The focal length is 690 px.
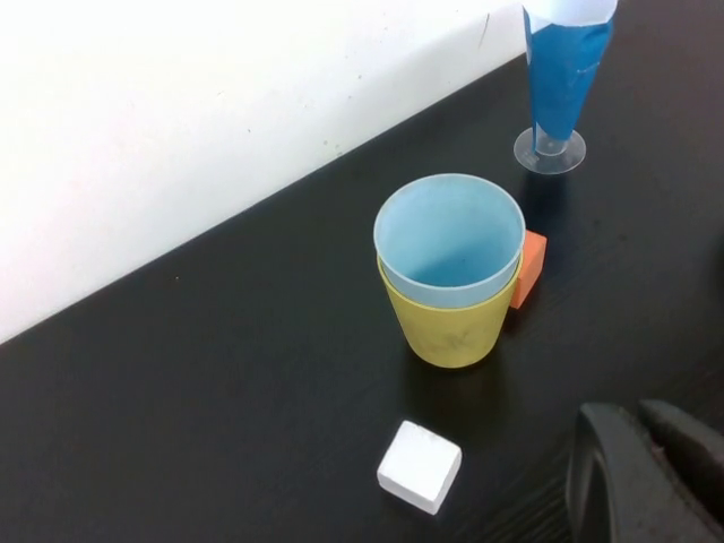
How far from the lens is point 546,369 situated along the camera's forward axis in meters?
0.424

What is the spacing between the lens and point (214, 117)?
0.471 meters

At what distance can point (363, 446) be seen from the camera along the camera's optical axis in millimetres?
412

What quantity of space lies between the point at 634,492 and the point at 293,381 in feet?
1.226

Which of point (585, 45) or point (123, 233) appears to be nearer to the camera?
point (585, 45)

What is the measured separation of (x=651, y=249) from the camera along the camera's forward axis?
469 mm

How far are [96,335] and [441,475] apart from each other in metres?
0.274

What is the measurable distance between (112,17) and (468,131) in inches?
11.63

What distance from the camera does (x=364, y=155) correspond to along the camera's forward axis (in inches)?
22.65

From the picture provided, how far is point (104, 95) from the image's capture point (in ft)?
1.359

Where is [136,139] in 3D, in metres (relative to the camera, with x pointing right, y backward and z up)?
(-0.147, -0.447, 0.090)

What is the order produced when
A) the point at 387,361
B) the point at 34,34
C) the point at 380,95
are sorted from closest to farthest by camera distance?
1. the point at 34,34
2. the point at 387,361
3. the point at 380,95

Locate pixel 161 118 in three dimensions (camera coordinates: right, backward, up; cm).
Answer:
(-13.2, -44.8, 10.4)

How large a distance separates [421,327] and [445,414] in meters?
0.073

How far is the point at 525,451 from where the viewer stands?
394mm

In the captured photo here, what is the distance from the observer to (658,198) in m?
0.496

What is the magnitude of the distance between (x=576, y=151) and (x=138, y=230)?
332 millimetres

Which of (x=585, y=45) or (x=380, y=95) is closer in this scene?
(x=585, y=45)

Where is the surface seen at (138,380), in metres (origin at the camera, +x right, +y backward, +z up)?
(-0.152, -0.466, -0.069)

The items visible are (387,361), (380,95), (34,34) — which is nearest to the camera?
(34,34)

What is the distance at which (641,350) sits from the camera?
1.388 feet

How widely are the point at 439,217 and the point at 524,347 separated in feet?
0.366

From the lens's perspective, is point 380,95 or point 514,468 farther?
point 380,95
